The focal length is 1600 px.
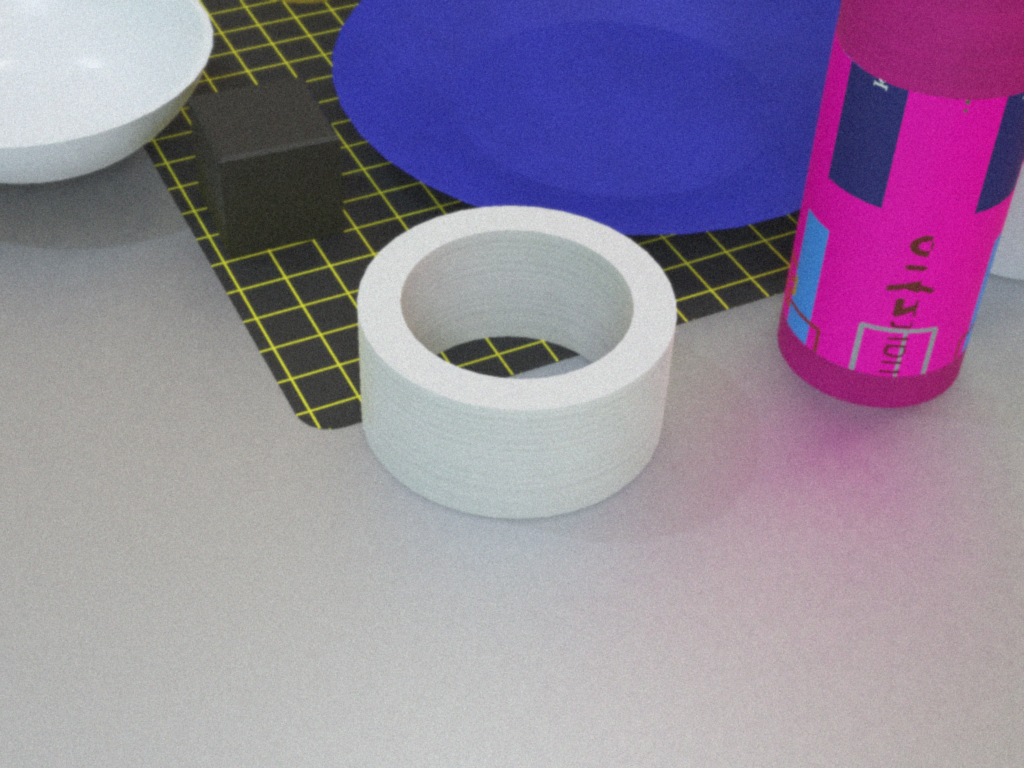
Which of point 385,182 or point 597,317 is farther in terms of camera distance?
point 385,182

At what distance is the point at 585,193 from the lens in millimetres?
639

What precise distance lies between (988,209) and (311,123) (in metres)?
0.246

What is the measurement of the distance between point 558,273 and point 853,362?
0.106m

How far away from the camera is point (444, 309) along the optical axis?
1.833ft

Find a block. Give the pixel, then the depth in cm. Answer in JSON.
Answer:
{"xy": [267, 165], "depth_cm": 58.5}

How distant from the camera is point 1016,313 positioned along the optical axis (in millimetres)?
599

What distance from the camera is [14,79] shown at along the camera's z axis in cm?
68.5

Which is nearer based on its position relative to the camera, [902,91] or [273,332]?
[902,91]

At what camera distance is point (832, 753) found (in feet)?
1.480

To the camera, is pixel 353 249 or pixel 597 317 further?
pixel 353 249

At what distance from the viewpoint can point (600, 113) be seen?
0.682 m

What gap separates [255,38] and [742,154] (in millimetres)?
230

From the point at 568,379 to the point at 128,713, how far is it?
162mm

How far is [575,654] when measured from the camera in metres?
0.474

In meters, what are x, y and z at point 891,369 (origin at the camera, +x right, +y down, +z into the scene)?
(0.130, -0.005, 0.546)

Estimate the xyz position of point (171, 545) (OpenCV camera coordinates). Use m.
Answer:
(-0.107, 0.051, 0.500)

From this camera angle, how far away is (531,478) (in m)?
0.501
